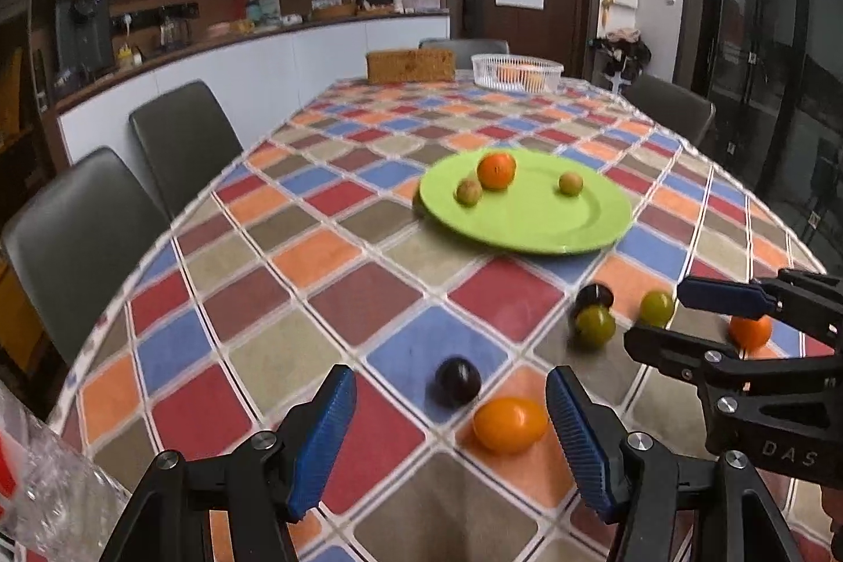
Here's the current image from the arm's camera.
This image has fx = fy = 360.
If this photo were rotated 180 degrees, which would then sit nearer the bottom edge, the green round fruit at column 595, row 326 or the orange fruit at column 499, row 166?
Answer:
the orange fruit
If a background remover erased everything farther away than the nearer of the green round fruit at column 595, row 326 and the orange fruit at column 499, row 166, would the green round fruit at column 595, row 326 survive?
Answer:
yes
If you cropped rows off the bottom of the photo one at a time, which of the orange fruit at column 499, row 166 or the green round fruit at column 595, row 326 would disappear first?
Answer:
the green round fruit
